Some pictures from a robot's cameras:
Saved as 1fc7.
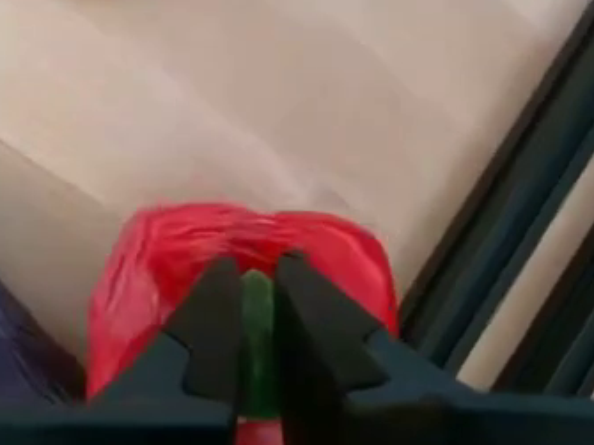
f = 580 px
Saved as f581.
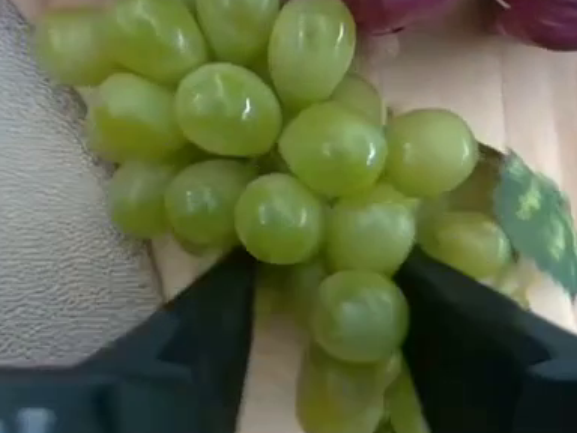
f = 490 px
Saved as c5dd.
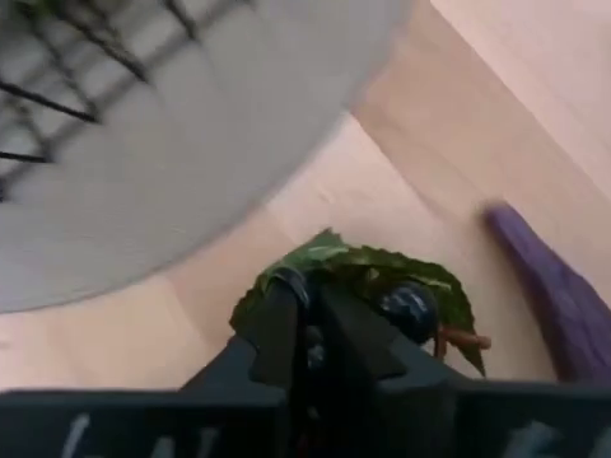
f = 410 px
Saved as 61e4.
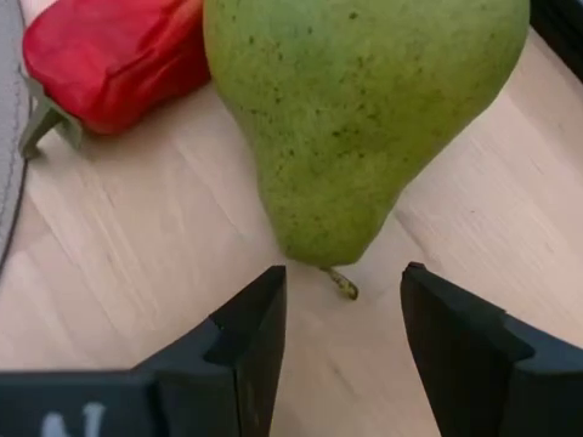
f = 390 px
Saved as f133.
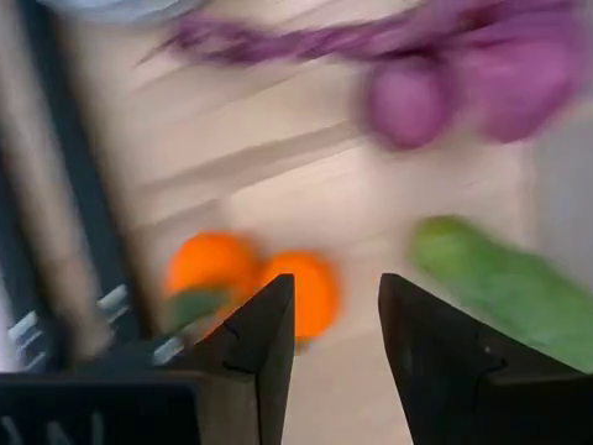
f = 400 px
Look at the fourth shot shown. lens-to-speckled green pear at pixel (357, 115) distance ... 88mm
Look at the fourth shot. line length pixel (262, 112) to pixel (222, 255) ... 55mm
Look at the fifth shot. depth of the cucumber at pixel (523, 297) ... 173mm
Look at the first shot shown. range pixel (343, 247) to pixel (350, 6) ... 109mm
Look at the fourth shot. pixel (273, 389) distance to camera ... 86mm
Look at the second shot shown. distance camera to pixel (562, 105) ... 178mm
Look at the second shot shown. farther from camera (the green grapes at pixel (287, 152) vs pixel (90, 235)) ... Pixel (90, 235)
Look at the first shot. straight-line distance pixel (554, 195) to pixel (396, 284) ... 62mm
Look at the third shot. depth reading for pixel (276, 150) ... 154mm
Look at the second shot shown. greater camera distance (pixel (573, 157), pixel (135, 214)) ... Pixel (573, 157)
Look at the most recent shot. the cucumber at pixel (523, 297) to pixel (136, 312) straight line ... 178mm
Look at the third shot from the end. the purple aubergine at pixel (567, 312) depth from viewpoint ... 128mm
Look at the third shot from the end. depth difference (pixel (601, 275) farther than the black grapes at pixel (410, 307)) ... 38mm
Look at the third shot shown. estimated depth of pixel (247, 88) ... 157mm
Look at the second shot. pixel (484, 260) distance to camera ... 102mm
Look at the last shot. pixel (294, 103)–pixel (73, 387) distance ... 187mm
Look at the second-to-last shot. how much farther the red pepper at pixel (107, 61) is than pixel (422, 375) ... 23mm
